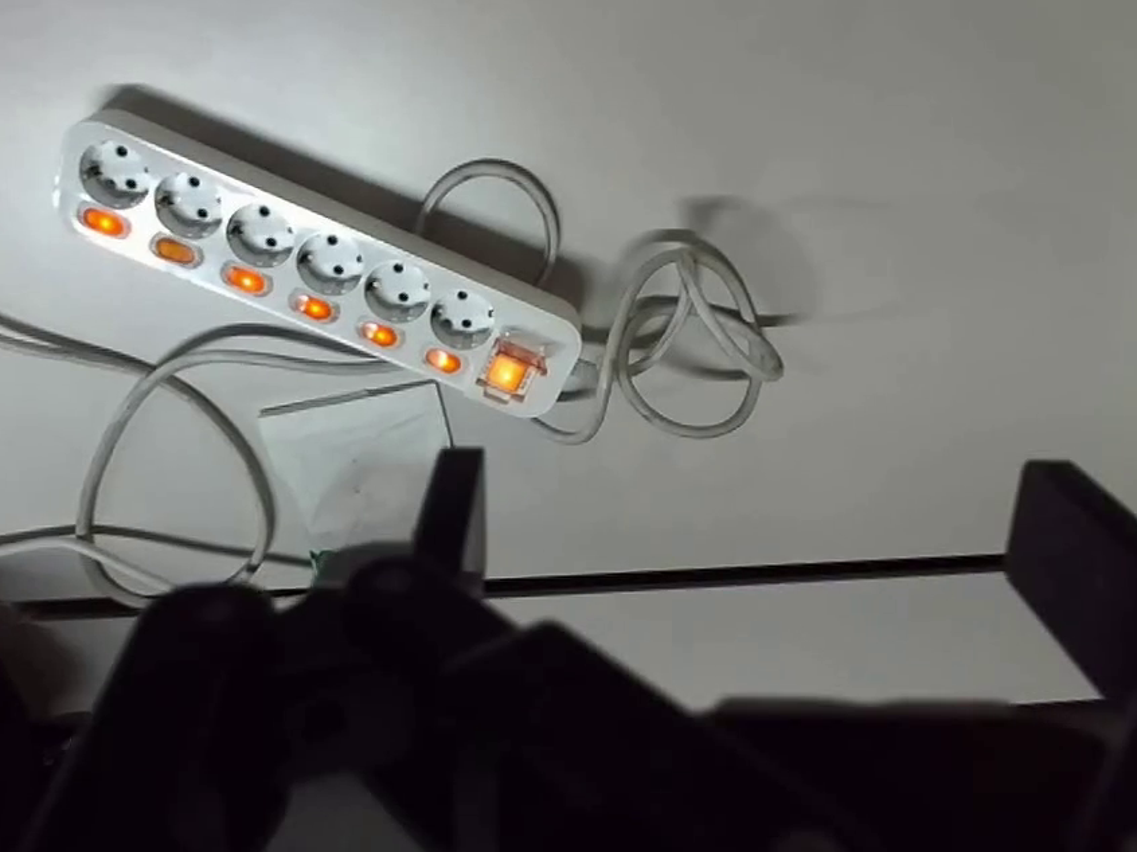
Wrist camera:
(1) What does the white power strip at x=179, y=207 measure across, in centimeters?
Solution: 7.8
